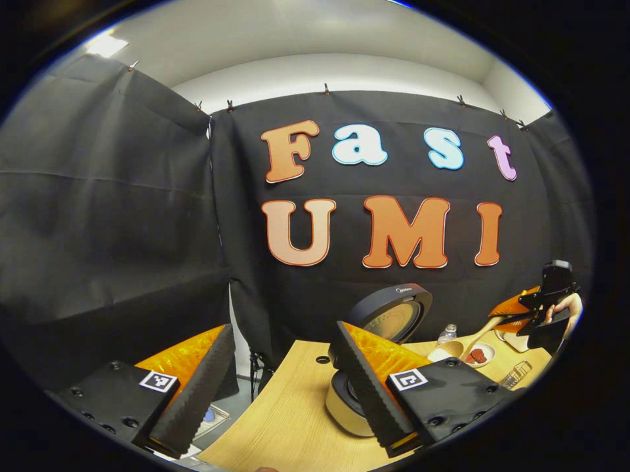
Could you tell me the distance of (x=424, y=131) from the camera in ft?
2.47

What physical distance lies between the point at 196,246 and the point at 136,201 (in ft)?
1.13

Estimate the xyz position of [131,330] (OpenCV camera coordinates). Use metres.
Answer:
(-0.503, 0.312, 0.364)

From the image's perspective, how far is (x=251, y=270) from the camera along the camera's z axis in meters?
0.97

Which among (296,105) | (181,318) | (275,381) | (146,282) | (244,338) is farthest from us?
(244,338)

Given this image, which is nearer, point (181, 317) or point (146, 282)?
point (146, 282)

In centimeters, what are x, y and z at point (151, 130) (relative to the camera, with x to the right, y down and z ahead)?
(-56.8, -45.0, 49.7)

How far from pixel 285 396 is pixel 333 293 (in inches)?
20.27

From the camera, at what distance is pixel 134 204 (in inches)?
17.69

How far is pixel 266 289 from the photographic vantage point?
99.1 centimetres

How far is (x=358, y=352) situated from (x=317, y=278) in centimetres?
78.1

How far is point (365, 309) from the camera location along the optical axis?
1.123ft

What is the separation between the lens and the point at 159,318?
484mm

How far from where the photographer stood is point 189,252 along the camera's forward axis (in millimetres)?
700

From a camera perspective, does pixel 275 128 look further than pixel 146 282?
Yes

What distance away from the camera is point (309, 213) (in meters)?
0.85

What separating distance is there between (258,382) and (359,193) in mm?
1496

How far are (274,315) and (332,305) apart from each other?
33.7 centimetres

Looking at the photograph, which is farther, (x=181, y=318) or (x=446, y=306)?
(x=446, y=306)

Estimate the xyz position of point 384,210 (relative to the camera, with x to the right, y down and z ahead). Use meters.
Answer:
(0.276, -0.110, 0.786)

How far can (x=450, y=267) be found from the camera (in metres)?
0.75

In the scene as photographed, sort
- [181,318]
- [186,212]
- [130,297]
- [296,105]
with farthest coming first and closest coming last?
[296,105], [186,212], [181,318], [130,297]

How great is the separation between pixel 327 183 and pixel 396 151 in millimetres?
349
